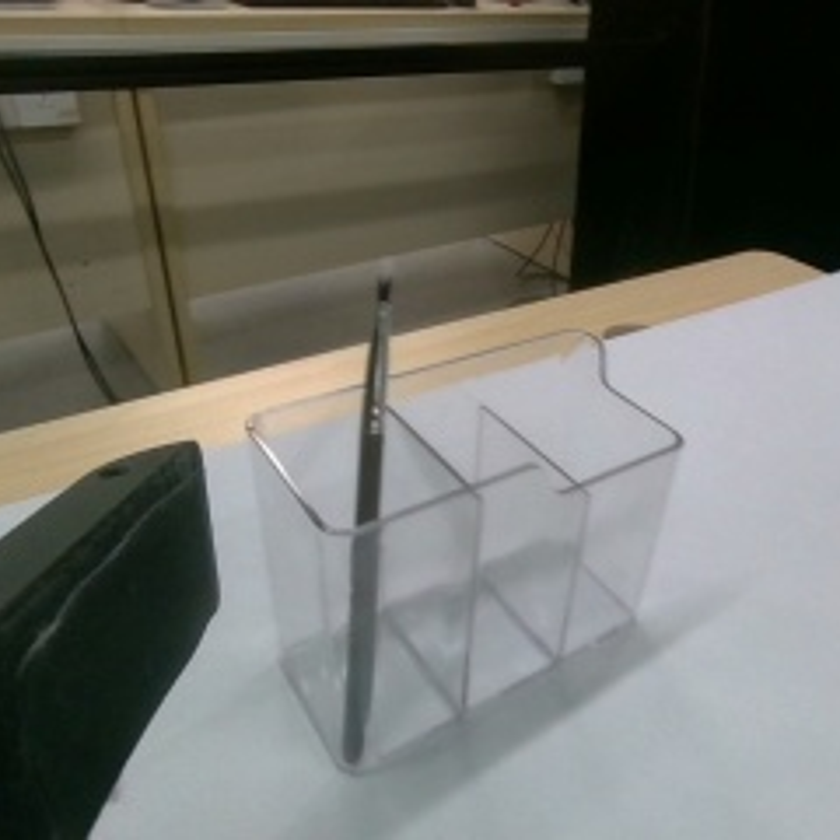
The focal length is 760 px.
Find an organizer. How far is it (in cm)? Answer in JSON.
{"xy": [477, 596], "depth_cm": 22.3}
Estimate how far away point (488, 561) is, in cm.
21.8
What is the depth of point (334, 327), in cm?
183.4
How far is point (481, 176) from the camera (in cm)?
176.0
